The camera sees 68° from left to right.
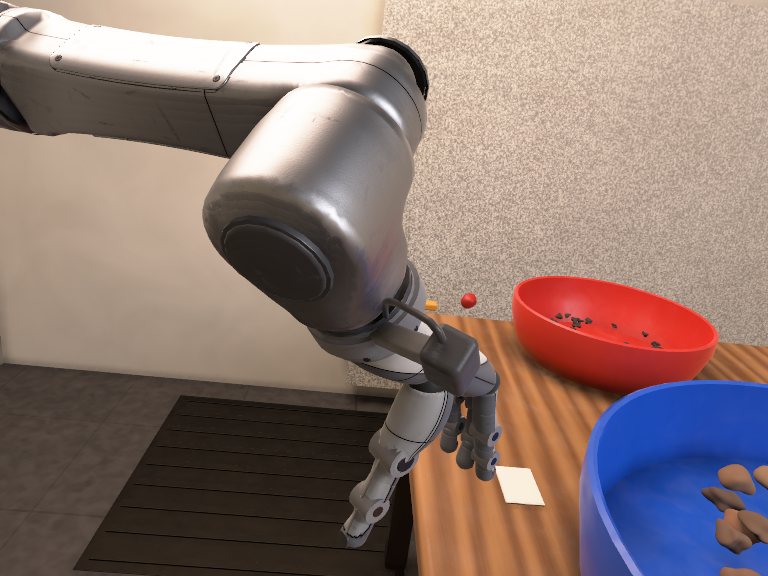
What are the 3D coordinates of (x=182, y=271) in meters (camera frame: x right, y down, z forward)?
(-0.785, -0.064, 2.206)

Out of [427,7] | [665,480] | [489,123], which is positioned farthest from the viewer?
[489,123]

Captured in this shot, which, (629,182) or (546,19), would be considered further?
(629,182)

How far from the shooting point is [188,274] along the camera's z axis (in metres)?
2.211

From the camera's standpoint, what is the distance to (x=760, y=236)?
210.4 centimetres

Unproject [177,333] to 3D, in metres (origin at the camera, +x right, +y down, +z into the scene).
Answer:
(-0.836, 0.184, 2.294)

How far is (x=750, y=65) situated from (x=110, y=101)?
7.225ft

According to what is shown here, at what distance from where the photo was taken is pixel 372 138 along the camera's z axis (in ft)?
0.778

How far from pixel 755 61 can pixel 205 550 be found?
2.298 metres

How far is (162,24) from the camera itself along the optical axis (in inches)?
75.33

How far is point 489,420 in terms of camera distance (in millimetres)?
386

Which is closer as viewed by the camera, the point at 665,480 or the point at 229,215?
the point at 229,215

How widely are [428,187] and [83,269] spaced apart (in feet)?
4.480

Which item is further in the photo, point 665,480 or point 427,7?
point 427,7

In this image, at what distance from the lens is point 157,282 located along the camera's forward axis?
221.9 centimetres

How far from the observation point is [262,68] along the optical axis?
281 millimetres

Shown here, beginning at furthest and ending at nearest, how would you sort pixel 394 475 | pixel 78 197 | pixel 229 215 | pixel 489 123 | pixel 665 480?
pixel 78 197 → pixel 489 123 → pixel 665 480 → pixel 394 475 → pixel 229 215

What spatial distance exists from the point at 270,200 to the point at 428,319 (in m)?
0.074

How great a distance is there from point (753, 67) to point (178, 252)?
84.23 inches

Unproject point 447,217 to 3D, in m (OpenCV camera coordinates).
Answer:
(0.230, -0.256, 2.055)

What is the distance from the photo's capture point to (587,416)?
1022mm

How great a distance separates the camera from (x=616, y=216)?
2.067m

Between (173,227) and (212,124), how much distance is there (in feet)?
6.508
